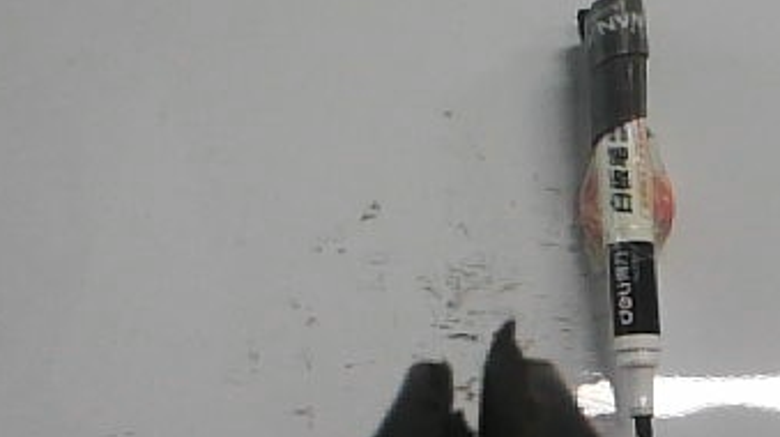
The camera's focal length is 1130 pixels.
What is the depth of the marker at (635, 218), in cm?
34.5
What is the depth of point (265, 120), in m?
0.37
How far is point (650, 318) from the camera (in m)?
0.33
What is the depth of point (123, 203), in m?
0.37
